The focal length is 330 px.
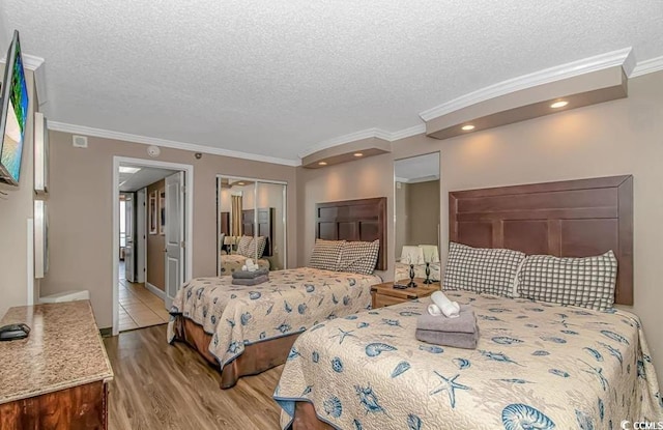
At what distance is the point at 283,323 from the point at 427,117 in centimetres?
244

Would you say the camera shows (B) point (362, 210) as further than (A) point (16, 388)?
Yes

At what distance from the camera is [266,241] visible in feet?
17.9

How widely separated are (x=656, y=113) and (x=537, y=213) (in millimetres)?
1010

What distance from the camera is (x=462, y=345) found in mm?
1595

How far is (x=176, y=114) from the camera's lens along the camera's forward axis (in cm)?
334

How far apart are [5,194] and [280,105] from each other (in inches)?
81.4

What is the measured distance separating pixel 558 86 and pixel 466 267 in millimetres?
1589

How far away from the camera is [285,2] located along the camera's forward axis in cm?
171

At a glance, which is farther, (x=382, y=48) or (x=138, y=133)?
(x=138, y=133)

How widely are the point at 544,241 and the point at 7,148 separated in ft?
11.7

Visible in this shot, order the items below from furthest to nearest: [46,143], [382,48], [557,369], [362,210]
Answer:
[362,210] → [46,143] → [382,48] → [557,369]

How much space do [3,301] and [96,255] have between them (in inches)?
74.0

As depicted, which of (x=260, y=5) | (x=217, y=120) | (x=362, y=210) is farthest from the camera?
(x=362, y=210)

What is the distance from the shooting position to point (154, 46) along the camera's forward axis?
6.86 feet

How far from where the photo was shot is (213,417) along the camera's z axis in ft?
7.56

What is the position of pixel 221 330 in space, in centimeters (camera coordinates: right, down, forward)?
(-92, 96, 278)

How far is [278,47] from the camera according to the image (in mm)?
2109

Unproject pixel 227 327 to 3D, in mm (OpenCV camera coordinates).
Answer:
(-867, 940, 2777)

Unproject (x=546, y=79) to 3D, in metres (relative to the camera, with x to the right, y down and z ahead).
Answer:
(1.61, -1.02, 2.50)

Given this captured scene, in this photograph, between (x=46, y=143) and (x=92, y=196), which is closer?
(x=46, y=143)

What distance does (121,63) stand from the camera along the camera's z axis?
231 centimetres

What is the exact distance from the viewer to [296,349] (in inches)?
76.8
